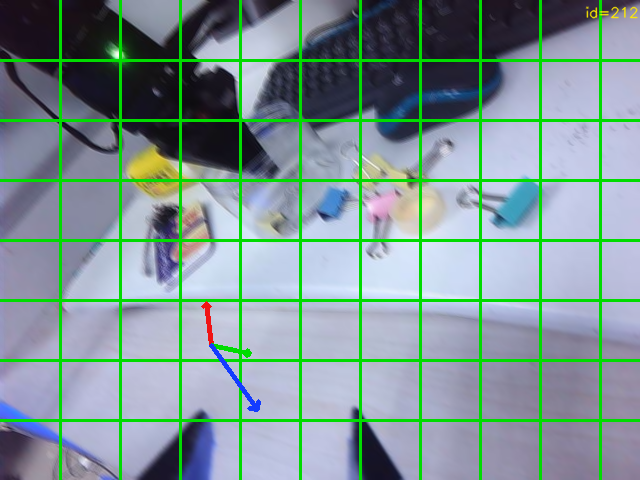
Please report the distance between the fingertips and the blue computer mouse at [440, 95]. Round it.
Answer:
0.28m
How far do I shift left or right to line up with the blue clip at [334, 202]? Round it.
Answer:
right 0.01m
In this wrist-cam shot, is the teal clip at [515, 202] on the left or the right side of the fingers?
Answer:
right
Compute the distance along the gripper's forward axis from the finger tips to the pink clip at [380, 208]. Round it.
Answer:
0.21m
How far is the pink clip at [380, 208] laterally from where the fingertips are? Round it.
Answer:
right 0.04m
